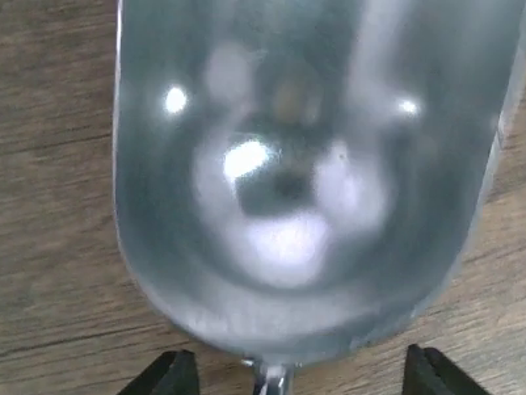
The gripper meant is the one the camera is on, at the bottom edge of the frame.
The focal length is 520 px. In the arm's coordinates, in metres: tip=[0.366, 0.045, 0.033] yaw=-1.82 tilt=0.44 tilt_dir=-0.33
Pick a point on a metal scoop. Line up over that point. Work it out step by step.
Metal scoop: at (329, 30)
Where the gripper would land: (298, 345)
Error right in the image: about 0.008 m
Error up in the image: about 0.071 m
Image right, in the arm's axes = (cos(yaw), sin(yaw)) = (cos(-1.82), sin(-1.82)) = (-0.247, -0.969)
Image up, in the arm's axes = (-sin(yaw), cos(yaw)) = (0.969, -0.247)
Move = error right * image right + error up * image up = 0.008 * (-0.247, -0.969) + 0.071 * (0.969, -0.247) = (0.067, -0.025) m
New position = tip + move = (0.366, 0.045) + (0.067, -0.025) = (0.433, 0.020) m
Length of the move = sqrt(0.067^2 + (-0.025)^2) = 0.072 m
Already lined up (within 0.02 m)? 0.072 >= 0.02, so no
